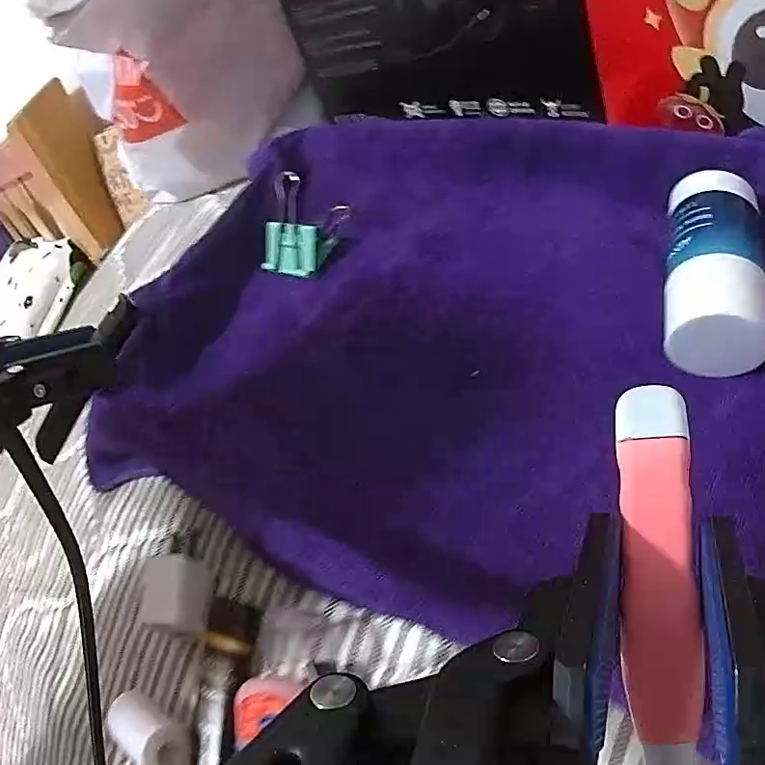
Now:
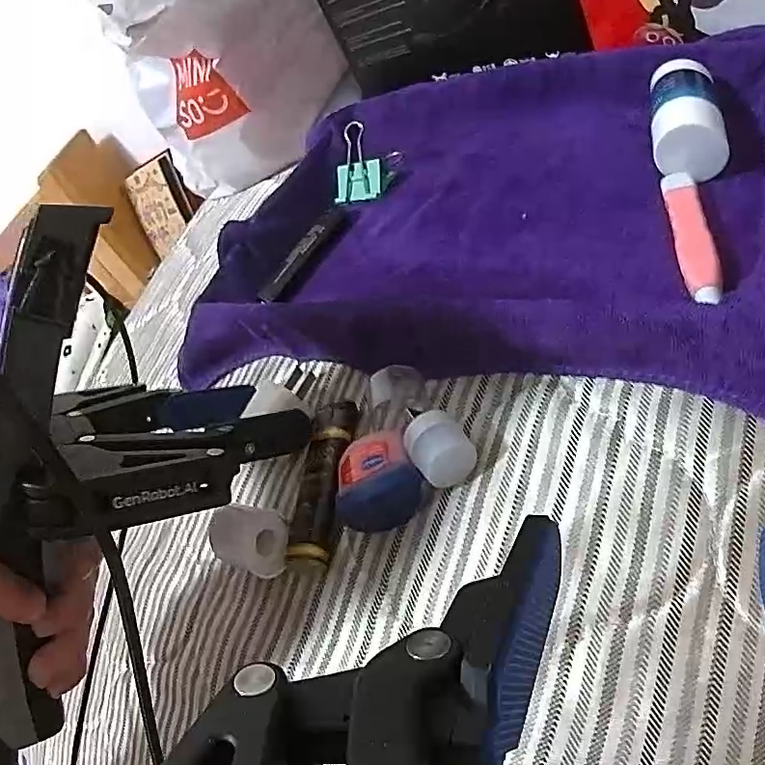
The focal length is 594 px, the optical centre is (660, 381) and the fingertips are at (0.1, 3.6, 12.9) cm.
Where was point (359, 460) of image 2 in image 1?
[255, 713]
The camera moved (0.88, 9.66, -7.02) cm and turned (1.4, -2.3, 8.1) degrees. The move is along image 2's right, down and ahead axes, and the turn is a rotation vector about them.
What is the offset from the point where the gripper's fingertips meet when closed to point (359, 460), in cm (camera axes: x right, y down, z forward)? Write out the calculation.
Match in image 1: (255, 713)
Lens distortion: too large to triangulate
Estimated depth ≈ 20.9 cm
Right of the camera ≈ -11.8 cm
Down from the camera ≈ 3.1 cm
Offset = (right, down, depth) - fingertips = (-11.8, 3.1, 20.9) - (0.1, 3.6, 12.9) = (-11.9, -0.5, 8.0) cm
Would the fingertips close on that exact spot? no
